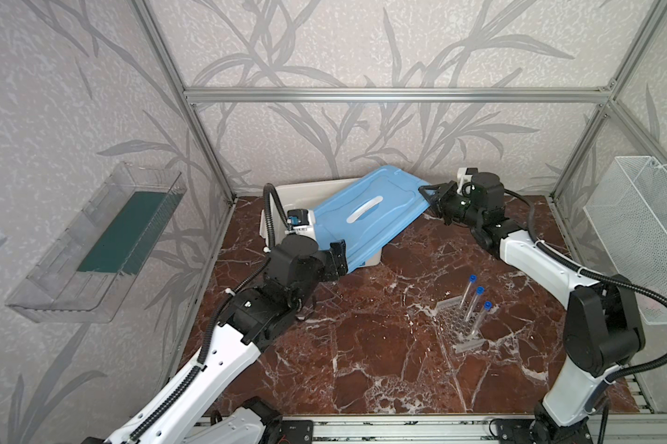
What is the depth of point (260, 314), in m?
0.487
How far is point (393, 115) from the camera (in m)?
1.048
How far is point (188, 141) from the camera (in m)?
1.029
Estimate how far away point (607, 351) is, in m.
0.485
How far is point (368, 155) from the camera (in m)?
1.160
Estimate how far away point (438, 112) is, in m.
1.038
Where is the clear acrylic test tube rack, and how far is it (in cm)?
(466, 336), 90.2 cm
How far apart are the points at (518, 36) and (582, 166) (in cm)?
51.0
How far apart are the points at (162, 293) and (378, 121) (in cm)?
77.6
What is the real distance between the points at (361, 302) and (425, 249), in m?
0.267
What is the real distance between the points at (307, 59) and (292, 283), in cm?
65.9
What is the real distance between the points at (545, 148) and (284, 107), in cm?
84.9
